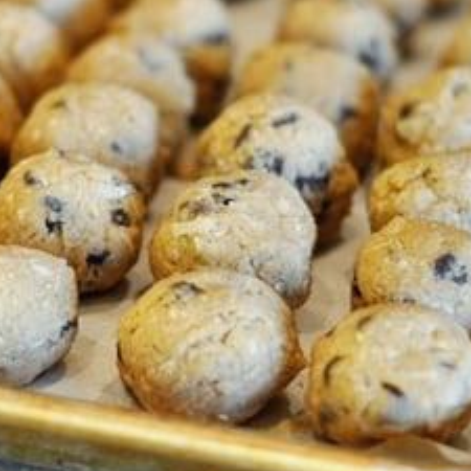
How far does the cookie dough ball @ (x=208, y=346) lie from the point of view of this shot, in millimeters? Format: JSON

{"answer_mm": 506}

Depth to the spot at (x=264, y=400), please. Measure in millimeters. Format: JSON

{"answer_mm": 511}

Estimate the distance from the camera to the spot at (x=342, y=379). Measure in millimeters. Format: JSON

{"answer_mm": 494}

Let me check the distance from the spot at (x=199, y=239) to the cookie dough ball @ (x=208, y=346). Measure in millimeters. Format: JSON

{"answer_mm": 40}

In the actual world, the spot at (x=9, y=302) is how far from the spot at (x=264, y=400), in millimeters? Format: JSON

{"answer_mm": 57}

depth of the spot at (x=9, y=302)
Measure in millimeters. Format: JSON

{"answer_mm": 519}

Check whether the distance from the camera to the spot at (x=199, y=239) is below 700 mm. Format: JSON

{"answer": true}

